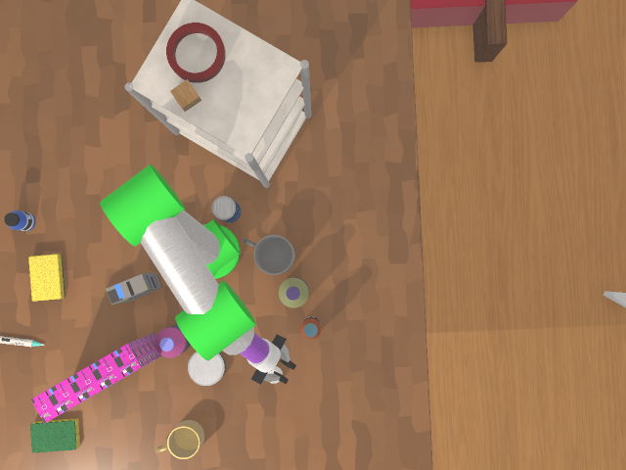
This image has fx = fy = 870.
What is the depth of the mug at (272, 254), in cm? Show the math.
Physical span ~ 9.4 cm
Opposite edges: (253, 257), (293, 252)
Span in the image = sqrt((293 - 253)**2 + (257 - 252)**2) = 40 px
Distance from the camera = focal length * physical span / span in the image = 870 * 9.4 / 40 = 204.4 cm
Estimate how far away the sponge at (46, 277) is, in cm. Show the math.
Physical span ~ 10.1 cm
Opposite edges: (45, 254), (48, 298)
Span in the image = sqrt((48 - 45)**2 + (298 - 254)**2) = 44 px
Distance from the camera = focal length * physical span / span in the image = 870 * 10.1 / 44 = 199.7 cm
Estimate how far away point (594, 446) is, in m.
2.711
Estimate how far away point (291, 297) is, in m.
1.876
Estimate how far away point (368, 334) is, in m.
2.018
